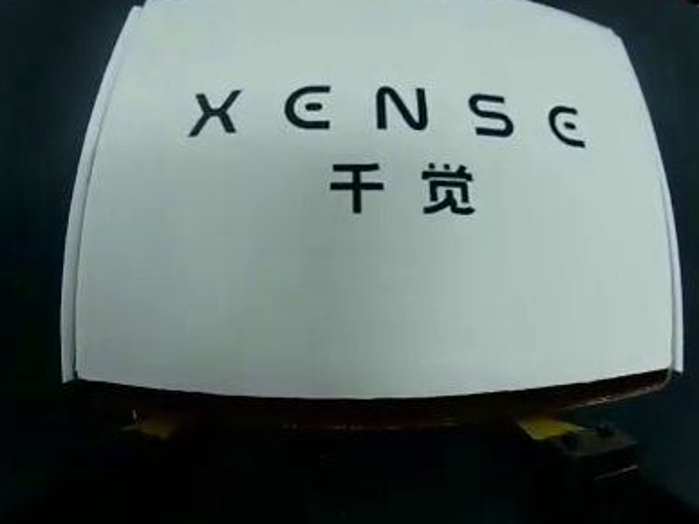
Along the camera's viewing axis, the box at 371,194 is 10 cm out.
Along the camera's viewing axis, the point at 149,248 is 10 cm out.
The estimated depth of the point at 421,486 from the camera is 13 cm.
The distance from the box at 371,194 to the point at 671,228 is 11 cm.
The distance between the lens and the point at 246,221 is 10 cm.
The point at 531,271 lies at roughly 10 cm from the camera.
